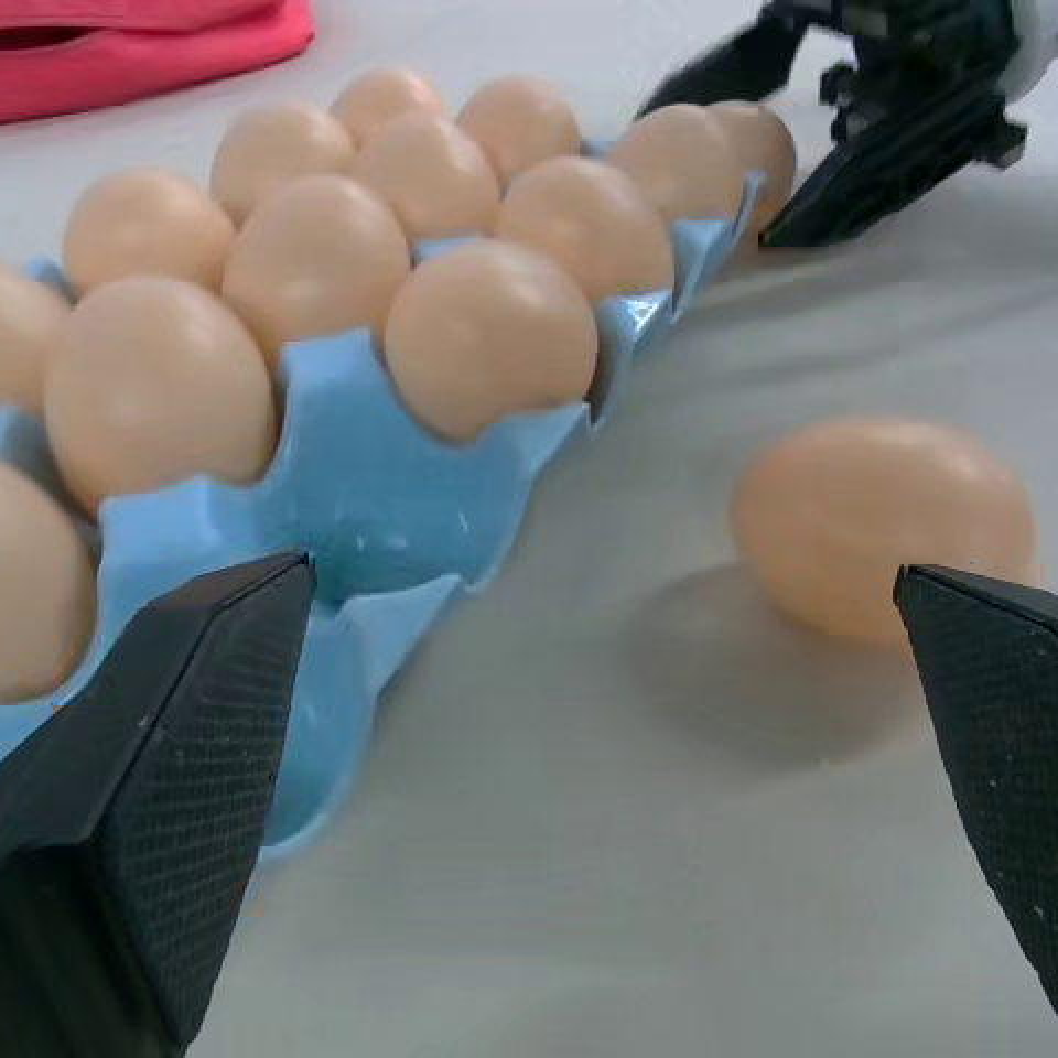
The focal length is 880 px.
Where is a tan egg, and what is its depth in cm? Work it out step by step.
Position in the image: (847, 501)
Edge pixels: (760, 582), (998, 459)
Size in the image = sqrt((998 - 760)^2 + (582 - 459)^2) = 268 px
Real size: about 4.5 cm
Depth = focal length * real size / size in the image = 880 * 4.5 / 268 = 14.8 cm
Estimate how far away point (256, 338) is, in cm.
18.4
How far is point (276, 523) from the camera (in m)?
0.159
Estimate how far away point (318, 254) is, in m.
0.184
